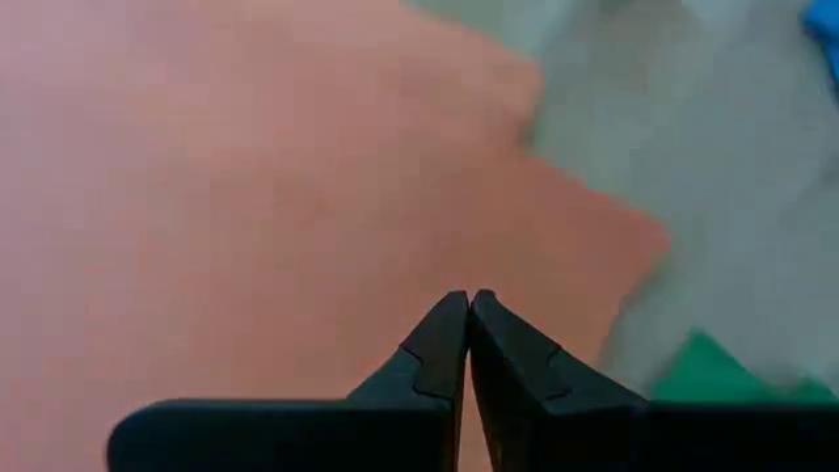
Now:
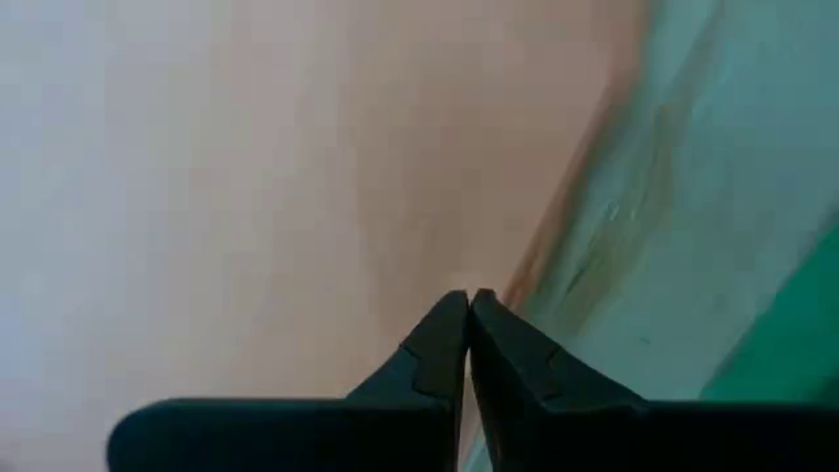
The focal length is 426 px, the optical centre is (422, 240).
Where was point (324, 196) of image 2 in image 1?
[205, 280]
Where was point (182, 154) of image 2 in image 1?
[48, 189]
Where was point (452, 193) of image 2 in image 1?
[338, 313]
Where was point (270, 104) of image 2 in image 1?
[174, 172]
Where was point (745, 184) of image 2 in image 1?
hidden
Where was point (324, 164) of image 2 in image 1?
[215, 249]
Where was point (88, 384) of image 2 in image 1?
out of view
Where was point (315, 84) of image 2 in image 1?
[229, 170]
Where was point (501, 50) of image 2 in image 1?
[415, 200]
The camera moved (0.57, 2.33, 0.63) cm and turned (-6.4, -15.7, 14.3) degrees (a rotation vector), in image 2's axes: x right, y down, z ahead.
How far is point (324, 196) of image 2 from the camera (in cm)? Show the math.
Same point in image 1: (205, 280)
Lens distortion: small
Without the rotation = (205, 280) rotated by (6.4, 15.7, -14.3) degrees = (346, 265)
Shift in y = 265 - 196 = 69 px
Pixels from centre = 265 - 240 = 25 px
Depth = (focal length * move down - pixels from centre * move ahead) / shift = (426 * 2.33 - 25 * 0.63) / 69 = (992.58 - 15.75) / 69 = 976.83 / 69 = 14.2 cm
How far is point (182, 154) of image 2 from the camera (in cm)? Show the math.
Same point in image 1: (48, 189)
Lens distortion: small
Without the rotation = (48, 189) rotated by (6.4, 15.7, -14.3) degrees = (209, 219)
Shift in y = 219 - 154 = 65 px
Pixels from centre = 219 - 240 = -21 px
Depth = (focal length * move down - pixels from centre * move ahead) / shift = (426 * 2.33 - (-21) * 0.63) / 65 = (992.58 - (-13.23)) / 65 = 1005.81 / 65 = 15.5 cm
